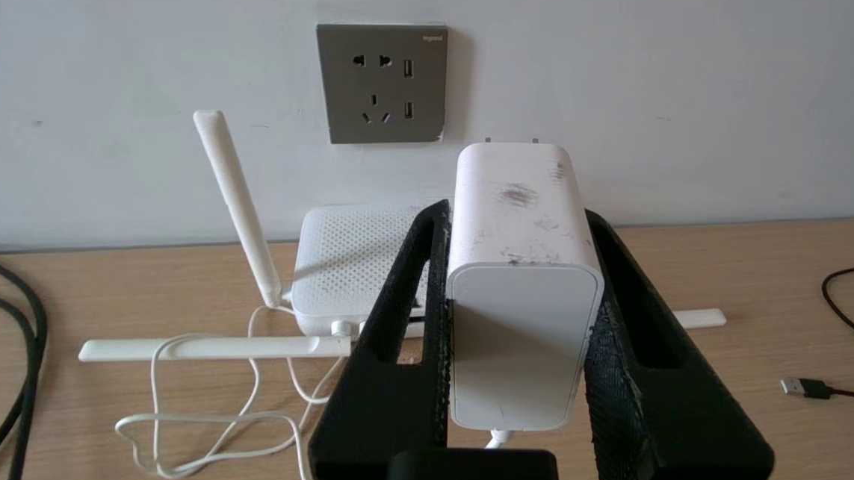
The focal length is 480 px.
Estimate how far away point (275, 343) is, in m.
0.319
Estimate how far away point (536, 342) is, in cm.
10.3
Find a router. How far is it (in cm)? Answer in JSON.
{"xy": [348, 265], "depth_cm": 36.4}
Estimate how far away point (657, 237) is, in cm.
44.6
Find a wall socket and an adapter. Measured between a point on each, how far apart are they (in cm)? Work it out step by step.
Wall socket: pixel (382, 83), depth ≈ 33.6 cm
Adapter: pixel (521, 278), depth ≈ 9.2 cm
Offset across the image ≈ 13.6 cm
Depth offset = 33.6 − 9.2 = 24.4 cm
Straight-line distance = √(offset across the image² + depth offset²) = √(13.6² + 24.4²) = 27.9 cm
